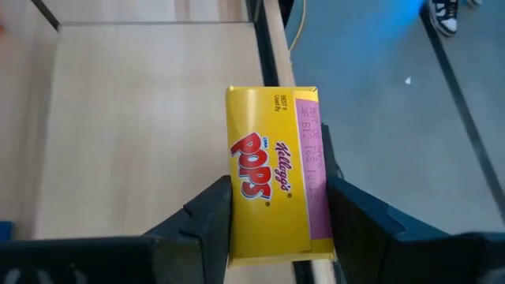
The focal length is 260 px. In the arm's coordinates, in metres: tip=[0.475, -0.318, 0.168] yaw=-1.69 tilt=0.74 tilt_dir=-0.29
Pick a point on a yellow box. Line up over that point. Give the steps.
Yellow box: at (281, 229)
Where the gripper would land: (280, 186)
Error right in the image ≈ -0.004 m
Error up in the image ≈ -0.019 m
Image right, in the arm's axes = (cos(yaw), sin(yaw)) = (cos(-1.69), sin(-1.69)) = (-0.119, -0.993)
Image up, in the arm's axes = (-sin(yaw), cos(yaw)) = (0.993, -0.119)
Move = error right · image right + error up · image up = -0.004 · (-0.119, -0.993) + (-0.019) · (0.993, -0.119) = (-0.018, 0.006) m
Target = tip + move = (0.475, -0.318) + (-0.018, 0.006) = (0.457, -0.312) m
Distance to move = √((-0.018)² + 0.006²) = 0.019 m
Lined up before moving (within 0.02 m)? 0.019 < 0.02, so yes
